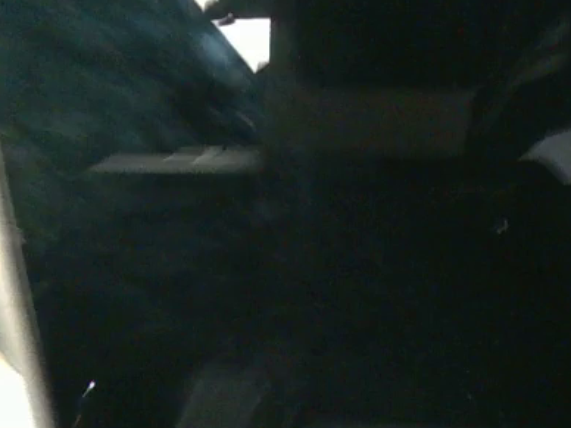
[request] need distance pixel (x=461, y=284) to the black glossy phone at (x=308, y=278)
[reply] 2.2 centimetres
[request] how far is pixel (x=423, y=415) from pixel (x=336, y=86) in real life
[reply] 5.0 centimetres
[request] Calculate the distance from pixel (x=502, y=315) to pixel (x=303, y=199).
[reply] 3.3 centimetres
[request] Where along the depth axis is pixel (x=502, y=315), counting from the camera?
[reply] 8.9 centimetres
[request] Looking at this photo, what's the depth of the black glossy phone at (x=308, y=278)?
[reply] 9.2 centimetres
